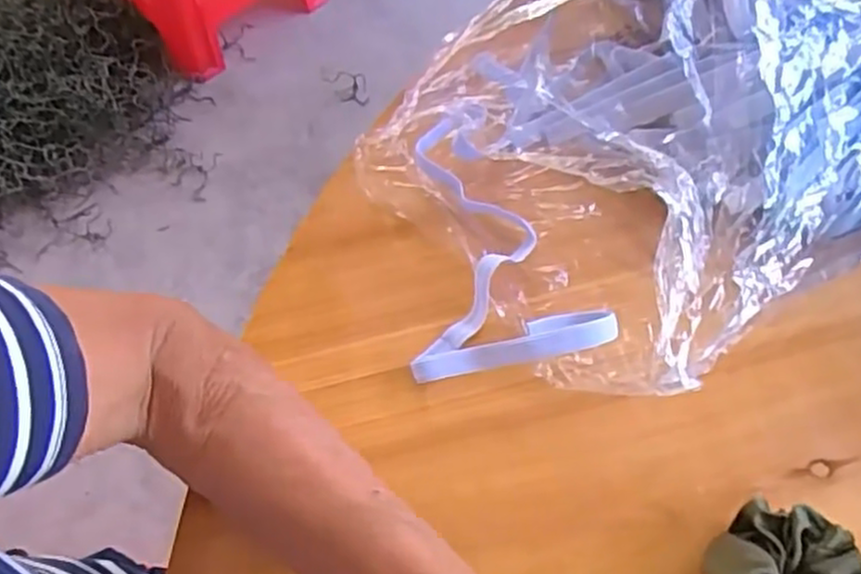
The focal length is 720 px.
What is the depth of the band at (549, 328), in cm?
38.6
